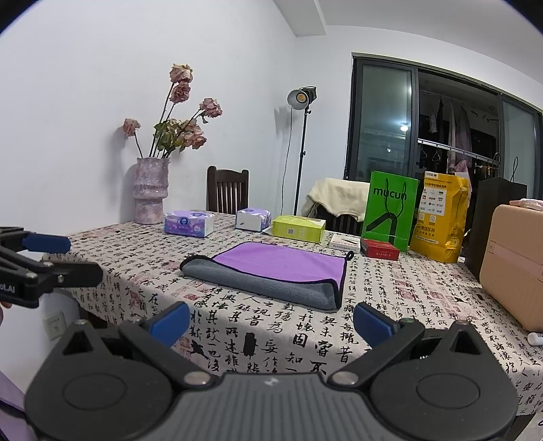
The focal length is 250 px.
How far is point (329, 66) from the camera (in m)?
2.00
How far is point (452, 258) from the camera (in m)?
0.75
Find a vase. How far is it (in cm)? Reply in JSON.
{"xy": [151, 170], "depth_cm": 78.0}
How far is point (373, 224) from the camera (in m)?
0.86
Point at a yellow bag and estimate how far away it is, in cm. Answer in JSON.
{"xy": [438, 233], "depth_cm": 75.0}
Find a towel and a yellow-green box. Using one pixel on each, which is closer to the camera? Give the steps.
Towel: pixel (342, 196), depth ≈ 169.4 cm
Yellow-green box: pixel (291, 227), depth ≈ 83.0 cm
Comparison: 83.0 < 169.4
Answer: yellow-green box
